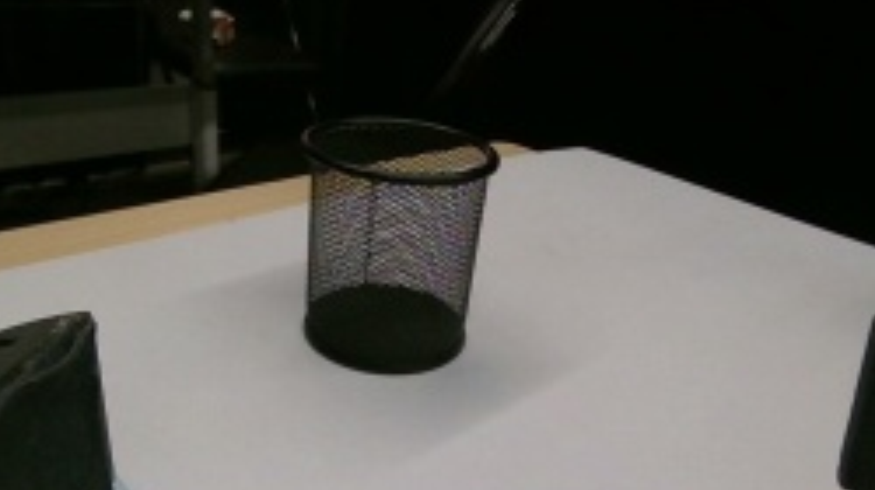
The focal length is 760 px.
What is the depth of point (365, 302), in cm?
34.5
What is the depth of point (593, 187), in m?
0.65
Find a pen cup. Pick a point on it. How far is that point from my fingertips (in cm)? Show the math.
Where the fingertips would meet: pixel (494, 353), depth ≈ 11.2 cm
Pen cup: pixel (397, 309), depth ≈ 34.6 cm
Ahead = object depth - fingertip depth = 34.6 - 11.2 = 23.4 cm
Right of the fingertips ≈ -2.3 cm
Down from the fingertips ≈ -1.6 cm
Straight-line distance = sqrt(ahead^2 + right^2 + down^2) = sqrt(23.4^2 + (-2.3)^2 + (-1.6)^2) = 23.6 cm
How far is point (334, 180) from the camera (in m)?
0.32
